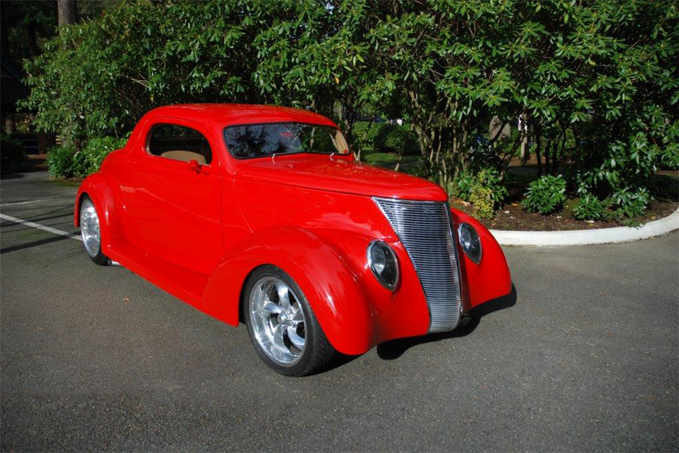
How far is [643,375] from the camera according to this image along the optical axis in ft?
11.8

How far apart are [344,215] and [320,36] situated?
5.13 meters

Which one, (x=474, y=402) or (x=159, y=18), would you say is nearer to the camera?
(x=474, y=402)

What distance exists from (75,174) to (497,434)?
45.2 feet

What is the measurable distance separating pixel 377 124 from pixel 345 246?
61.0ft

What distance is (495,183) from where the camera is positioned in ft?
26.9

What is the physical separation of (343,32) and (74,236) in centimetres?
455

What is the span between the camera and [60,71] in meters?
11.1

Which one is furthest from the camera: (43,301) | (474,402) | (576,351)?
(43,301)

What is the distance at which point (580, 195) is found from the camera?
27.4ft

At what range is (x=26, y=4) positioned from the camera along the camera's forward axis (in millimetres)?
32031

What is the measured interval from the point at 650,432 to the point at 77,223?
5.89m

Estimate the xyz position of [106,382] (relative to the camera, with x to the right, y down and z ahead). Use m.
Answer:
(-1.49, 1.00, 3.51)

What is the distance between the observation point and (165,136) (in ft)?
17.8

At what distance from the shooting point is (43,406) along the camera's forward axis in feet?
10.6

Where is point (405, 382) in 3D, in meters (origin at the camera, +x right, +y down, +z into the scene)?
(0.42, 1.00, 3.52)

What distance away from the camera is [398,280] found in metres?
3.56

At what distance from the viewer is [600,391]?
3.39 meters

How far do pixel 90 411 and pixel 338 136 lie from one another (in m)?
3.28

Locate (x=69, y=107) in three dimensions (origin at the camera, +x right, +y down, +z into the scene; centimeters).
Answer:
(-603, -265, 1224)

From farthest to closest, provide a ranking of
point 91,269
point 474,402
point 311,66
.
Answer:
point 311,66 > point 91,269 > point 474,402

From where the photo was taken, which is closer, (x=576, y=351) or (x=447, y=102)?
(x=576, y=351)

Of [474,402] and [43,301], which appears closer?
[474,402]
